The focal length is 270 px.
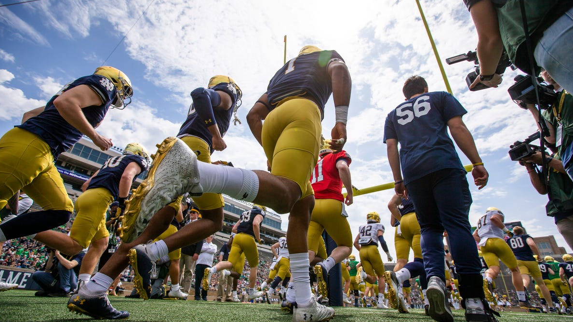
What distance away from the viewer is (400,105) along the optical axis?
10.2ft

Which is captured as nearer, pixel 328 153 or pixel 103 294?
pixel 103 294

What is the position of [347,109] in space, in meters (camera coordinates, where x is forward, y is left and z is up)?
(2.36, -0.54, 0.46)

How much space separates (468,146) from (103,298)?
3.19 m

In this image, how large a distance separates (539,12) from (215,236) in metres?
53.2

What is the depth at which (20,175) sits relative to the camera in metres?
2.25

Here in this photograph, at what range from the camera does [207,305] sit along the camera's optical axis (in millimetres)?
4014

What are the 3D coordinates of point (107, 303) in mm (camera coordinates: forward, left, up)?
(1884, 1265, -1008)

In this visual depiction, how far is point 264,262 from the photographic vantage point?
46.0 metres

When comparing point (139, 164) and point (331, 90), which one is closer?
point (331, 90)

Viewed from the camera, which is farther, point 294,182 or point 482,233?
point 482,233

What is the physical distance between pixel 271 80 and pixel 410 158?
1.60m

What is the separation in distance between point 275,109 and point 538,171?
294 centimetres

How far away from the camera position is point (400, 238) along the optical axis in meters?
5.86

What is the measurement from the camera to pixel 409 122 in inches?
112

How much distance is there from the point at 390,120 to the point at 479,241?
5.72m

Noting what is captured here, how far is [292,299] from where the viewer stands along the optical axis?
2.77 m

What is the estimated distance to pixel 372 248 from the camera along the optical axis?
666cm

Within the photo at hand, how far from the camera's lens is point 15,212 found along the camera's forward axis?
147 inches

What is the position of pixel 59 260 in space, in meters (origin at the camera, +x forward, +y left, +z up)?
(5.00, 4.27, -1.87)

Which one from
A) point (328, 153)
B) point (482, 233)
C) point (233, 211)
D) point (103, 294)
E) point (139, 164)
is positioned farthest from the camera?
point (233, 211)

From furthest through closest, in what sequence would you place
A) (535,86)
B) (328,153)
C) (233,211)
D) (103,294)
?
(233,211) → (328,153) → (103,294) → (535,86)

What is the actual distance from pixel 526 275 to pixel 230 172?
10.1 m
